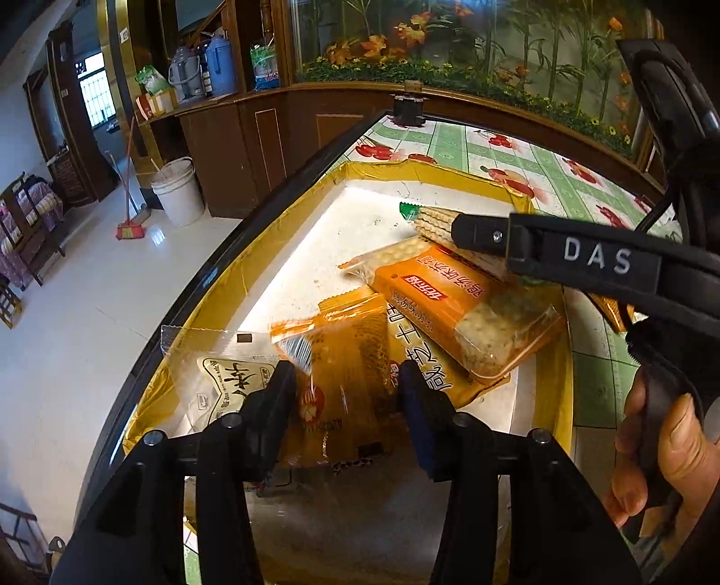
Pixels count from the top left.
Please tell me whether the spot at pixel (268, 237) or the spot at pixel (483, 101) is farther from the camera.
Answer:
Farther: the spot at pixel (483, 101)
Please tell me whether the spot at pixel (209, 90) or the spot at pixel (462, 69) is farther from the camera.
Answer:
Farther: the spot at pixel (209, 90)
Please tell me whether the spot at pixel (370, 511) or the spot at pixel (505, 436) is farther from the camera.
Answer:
Farther: the spot at pixel (370, 511)
